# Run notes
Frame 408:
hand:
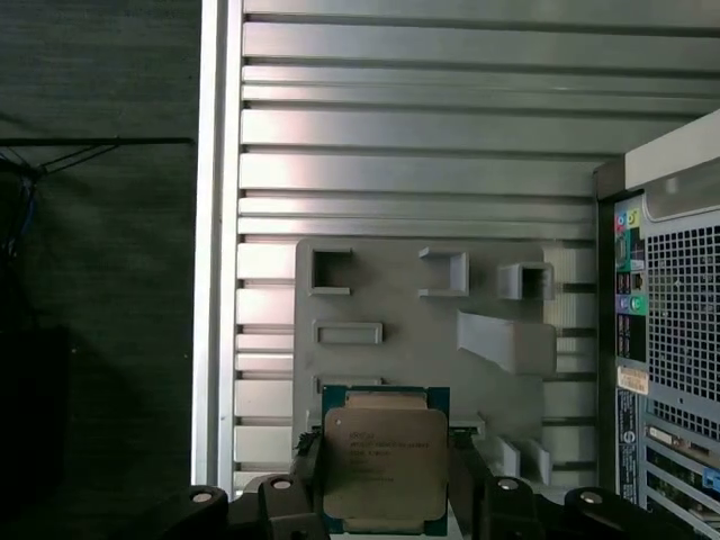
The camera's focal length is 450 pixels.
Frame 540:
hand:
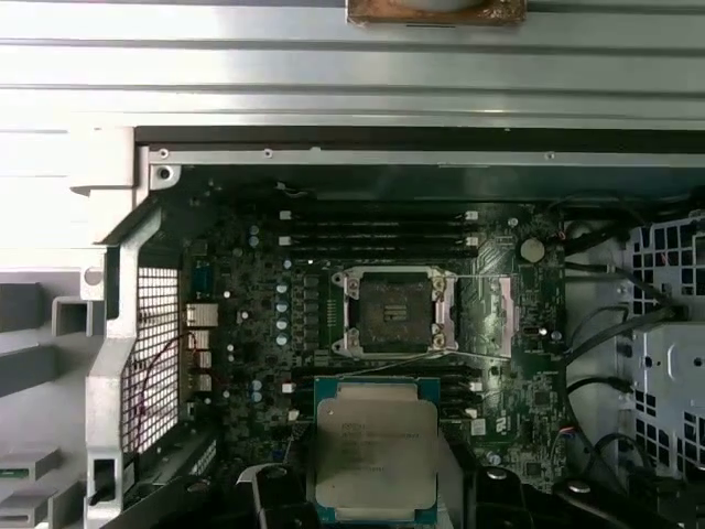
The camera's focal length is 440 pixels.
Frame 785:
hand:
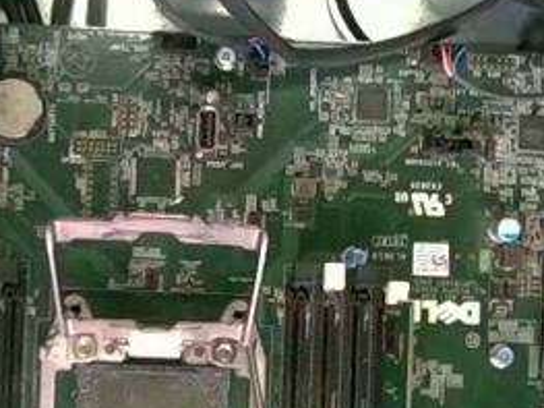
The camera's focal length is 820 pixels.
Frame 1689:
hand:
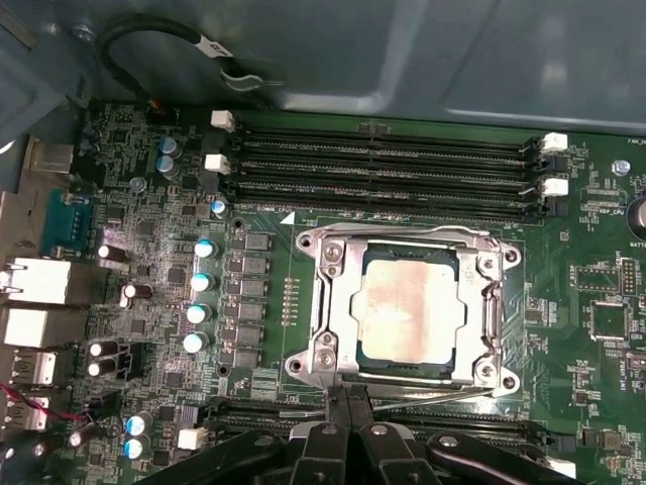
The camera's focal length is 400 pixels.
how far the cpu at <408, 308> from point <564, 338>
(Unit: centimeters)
7.4
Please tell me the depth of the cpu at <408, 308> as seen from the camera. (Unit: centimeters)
17.2
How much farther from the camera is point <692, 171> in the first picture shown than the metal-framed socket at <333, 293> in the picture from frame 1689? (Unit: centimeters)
11.0
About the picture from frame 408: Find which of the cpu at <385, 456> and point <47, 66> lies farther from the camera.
point <47, 66>
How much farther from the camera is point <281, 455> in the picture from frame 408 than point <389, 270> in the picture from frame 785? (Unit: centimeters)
9.9
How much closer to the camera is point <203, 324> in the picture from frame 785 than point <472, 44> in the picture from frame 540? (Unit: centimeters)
11.6
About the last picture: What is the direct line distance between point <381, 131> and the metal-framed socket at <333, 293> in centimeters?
8.0
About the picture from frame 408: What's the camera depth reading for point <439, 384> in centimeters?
38.6
